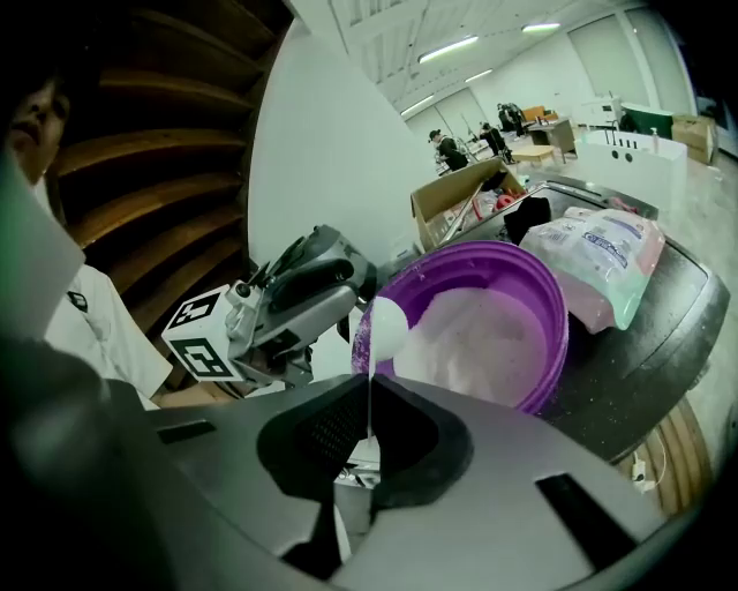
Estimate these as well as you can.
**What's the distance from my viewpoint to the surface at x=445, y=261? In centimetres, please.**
18.0 centimetres.

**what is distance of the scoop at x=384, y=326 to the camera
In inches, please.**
4.8 inches.

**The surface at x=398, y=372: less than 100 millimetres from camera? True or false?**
False.

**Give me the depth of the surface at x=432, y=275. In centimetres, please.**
19.5 centimetres.

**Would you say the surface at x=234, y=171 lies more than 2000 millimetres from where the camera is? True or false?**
False.

